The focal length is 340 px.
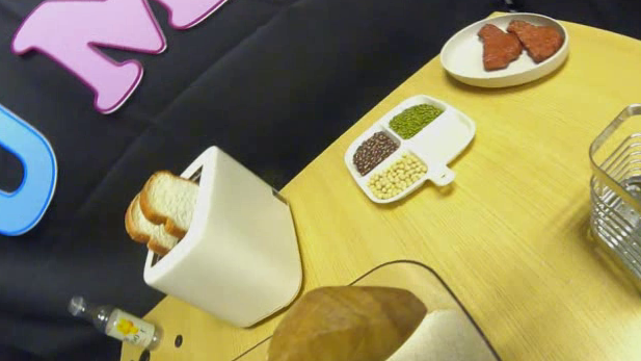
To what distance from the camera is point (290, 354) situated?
78 mm

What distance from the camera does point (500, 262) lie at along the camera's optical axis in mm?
249

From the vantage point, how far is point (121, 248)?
599 mm

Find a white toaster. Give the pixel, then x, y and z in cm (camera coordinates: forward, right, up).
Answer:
(233,238), at (31.4, -8.5, -6.4)

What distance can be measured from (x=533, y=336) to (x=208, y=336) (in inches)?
17.18

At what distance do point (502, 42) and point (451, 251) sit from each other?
37.2cm

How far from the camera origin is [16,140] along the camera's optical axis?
435mm

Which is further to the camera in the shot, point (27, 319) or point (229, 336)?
point (27, 319)

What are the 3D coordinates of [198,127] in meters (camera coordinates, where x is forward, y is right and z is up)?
(0.578, -0.220, 0.115)

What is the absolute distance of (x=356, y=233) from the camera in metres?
0.393

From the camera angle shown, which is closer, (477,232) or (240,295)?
(477,232)

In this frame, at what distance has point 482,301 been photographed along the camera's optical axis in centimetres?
23.6

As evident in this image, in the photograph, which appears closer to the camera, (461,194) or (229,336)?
(461,194)

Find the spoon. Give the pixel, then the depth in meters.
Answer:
[336, 341], 0.079 meters

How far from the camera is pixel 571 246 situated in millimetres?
210

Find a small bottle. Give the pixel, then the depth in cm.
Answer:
(113,323), 44.1 cm

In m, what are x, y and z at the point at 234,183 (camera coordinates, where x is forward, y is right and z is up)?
(0.403, -0.106, -0.003)

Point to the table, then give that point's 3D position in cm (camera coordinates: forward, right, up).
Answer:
[560,306], at (18.6, 18.6, -9.8)

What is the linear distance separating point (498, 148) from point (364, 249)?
0.201 meters

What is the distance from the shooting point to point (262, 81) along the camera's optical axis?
1.913ft

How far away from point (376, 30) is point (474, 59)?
237 millimetres
